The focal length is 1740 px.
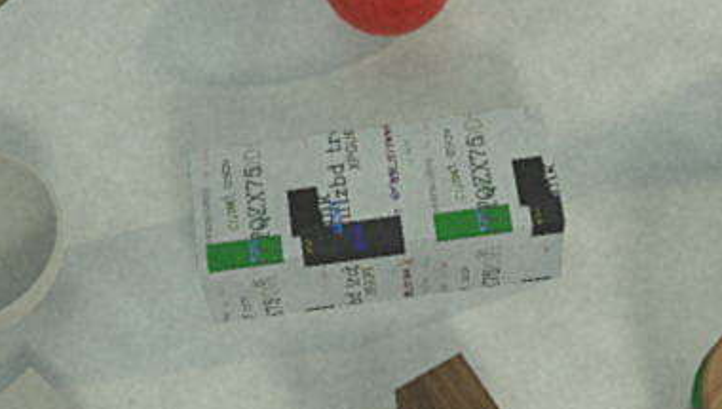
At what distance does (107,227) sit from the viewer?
97.1cm

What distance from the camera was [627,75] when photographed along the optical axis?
100.0cm

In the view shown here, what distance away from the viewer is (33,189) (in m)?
0.95

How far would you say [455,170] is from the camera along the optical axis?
901 millimetres

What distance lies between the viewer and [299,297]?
3.025 ft

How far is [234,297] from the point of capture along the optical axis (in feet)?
3.00
